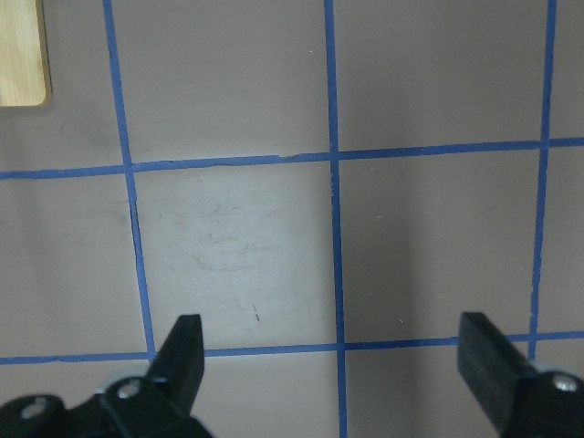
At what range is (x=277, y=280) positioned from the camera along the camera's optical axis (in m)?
0.505

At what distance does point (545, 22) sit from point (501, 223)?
0.230 metres

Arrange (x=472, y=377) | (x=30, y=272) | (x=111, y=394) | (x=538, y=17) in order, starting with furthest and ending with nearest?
1. (x=30, y=272)
2. (x=538, y=17)
3. (x=472, y=377)
4. (x=111, y=394)

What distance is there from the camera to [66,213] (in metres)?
0.494

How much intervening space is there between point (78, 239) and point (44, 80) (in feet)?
0.588

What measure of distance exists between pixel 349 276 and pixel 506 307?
0.194m

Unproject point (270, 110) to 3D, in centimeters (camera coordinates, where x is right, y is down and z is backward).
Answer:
(-2.7, -12.3, -47.5)

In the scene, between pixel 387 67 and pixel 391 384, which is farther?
pixel 391 384

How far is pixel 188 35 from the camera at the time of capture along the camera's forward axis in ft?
1.512

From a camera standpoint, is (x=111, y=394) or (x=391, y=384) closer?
(x=111, y=394)

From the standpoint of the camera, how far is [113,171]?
485 millimetres

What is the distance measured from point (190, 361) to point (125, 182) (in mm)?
407

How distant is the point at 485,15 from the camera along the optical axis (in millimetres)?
473

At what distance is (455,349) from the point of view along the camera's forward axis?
51.5 cm

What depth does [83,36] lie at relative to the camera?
1.514ft

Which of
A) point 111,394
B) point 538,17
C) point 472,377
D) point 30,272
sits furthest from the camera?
point 30,272

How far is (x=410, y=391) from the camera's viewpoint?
52.2cm

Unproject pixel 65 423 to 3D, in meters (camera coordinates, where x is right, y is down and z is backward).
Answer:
(-0.053, 0.047, -0.098)

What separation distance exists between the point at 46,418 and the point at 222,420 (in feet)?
1.584

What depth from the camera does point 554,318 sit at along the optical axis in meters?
0.510

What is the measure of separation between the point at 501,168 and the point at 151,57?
0.416 m

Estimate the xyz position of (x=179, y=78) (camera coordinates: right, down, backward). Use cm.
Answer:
(-12.7, -15.8, -46.8)

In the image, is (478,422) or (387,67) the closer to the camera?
(387,67)
